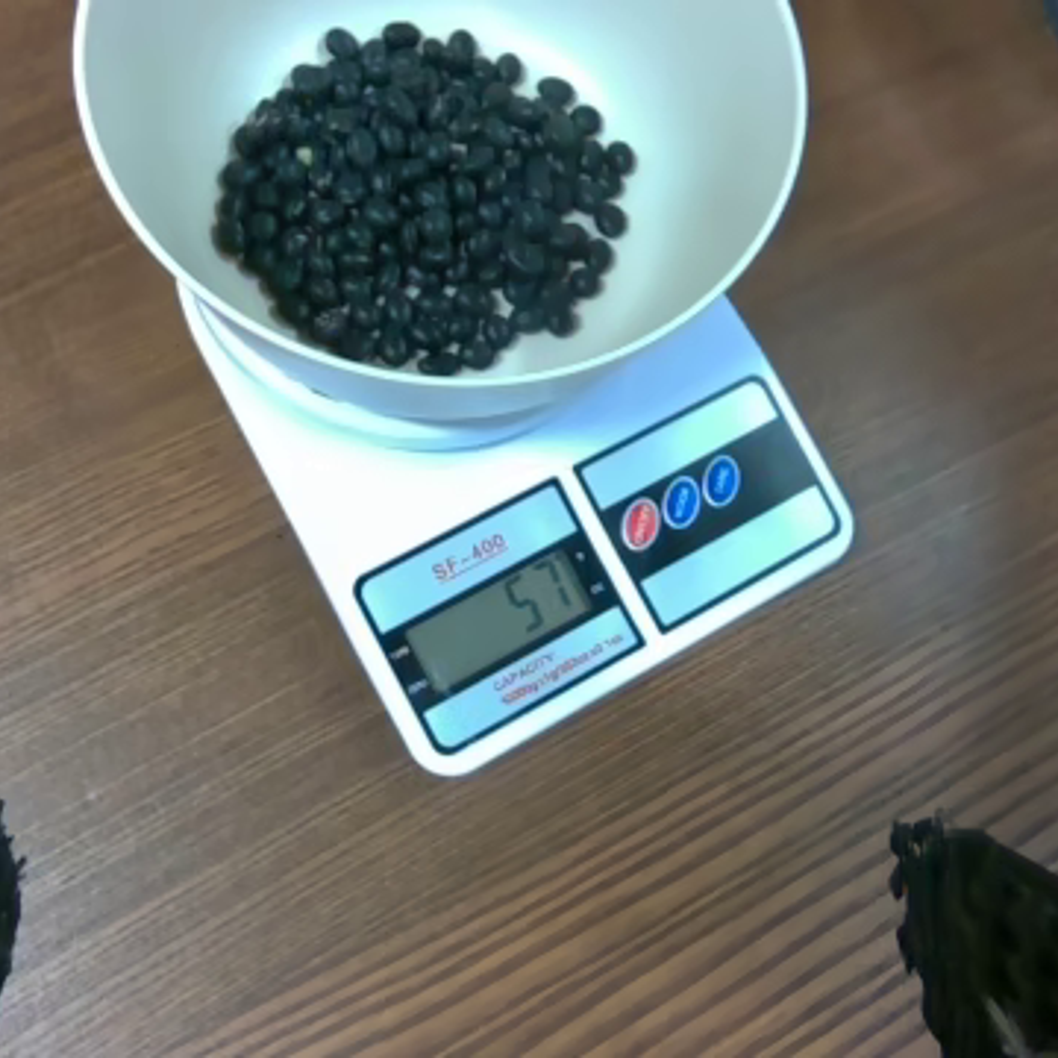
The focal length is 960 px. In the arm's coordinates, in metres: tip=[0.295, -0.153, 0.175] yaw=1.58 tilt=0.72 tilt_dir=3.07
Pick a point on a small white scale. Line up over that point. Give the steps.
Small white scale: pixel (533, 556)
Going straight down, the gripper lands at: (431, 815)
Offset right in the picture ≈ 0.027 m
Offset up in the picture ≈ 0.072 m
Picture right, in the arm's axes = (cos(yaw), sin(yaw)) = (cos(1.58), sin(1.58)) = (-0.009, 1.000)
Picture up, in the arm's axes = (-sin(yaw), cos(yaw)) = (-1.000, -0.009)
Move = offset right × picture right + offset up × picture up = 0.027 × (-0.009, 1.000) + 0.072 × (-1.000, -0.009) = (-0.072, 0.026) m
Target = tip + move = (0.295, -0.153) + (-0.072, 0.026) = (0.223, -0.127) m
Distance to move = √((-0.072)² + 0.026²) = 0.077 m
Already lined up (within 0.02 m)? 0.077 ≥ 0.02, so no
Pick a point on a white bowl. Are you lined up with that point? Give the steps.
White bowl: pixel (686, 69)
Going straight down, the gripper lands at: (431, 815)
Offset right in the picture ≈ 0.065 m
Offset up in the picture ≈ 0.200 m
Picture right, in the arm's axes = (cos(yaw), sin(yaw)) = (cos(1.58), sin(1.58)) = (-0.009, 1.000)
Picture up, in the arm's axes = (-sin(yaw), cos(yaw)) = (-1.000, -0.009)
Move = offset right × picture right + offset up × picture up = 0.065 × (-0.009, 1.000) + 0.200 × (-1.000, -0.009) = (-0.201, 0.063) m
Target = tip + move = (0.295, -0.153) + (-0.201, 0.063) = (0.094, -0.090) m
Distance to move = √((-0.201)² + 0.063²) = 0.211 m
Lined up (within 0.02 m)? 0.211 ≥ 0.02, so no
